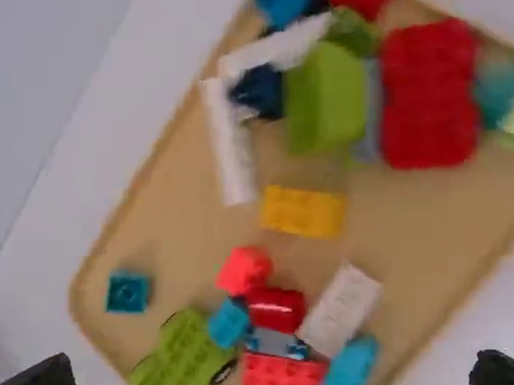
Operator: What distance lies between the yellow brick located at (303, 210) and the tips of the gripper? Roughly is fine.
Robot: roughly 20 cm
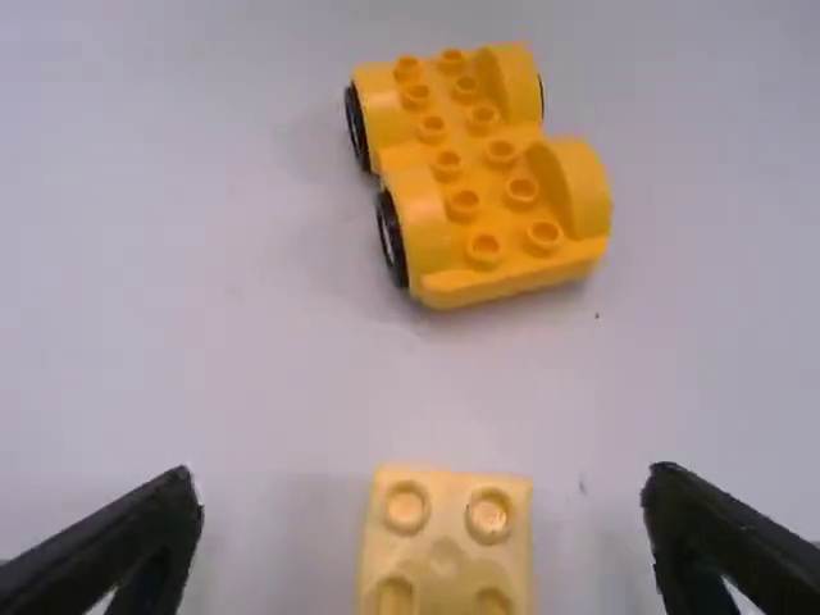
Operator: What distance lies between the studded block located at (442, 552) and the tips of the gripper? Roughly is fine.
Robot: roughly 1 cm
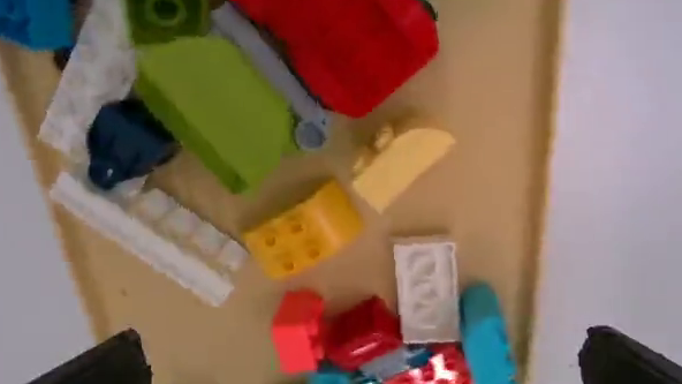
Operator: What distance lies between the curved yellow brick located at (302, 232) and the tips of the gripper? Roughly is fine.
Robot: roughly 14 cm
